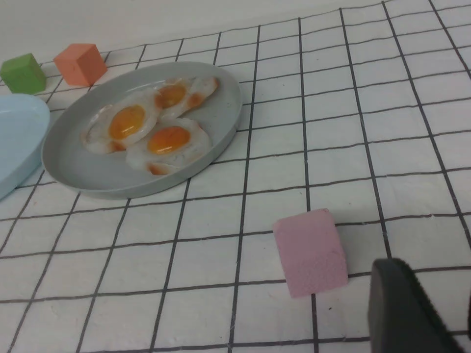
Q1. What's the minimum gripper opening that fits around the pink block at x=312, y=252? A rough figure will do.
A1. about 0.04 meters

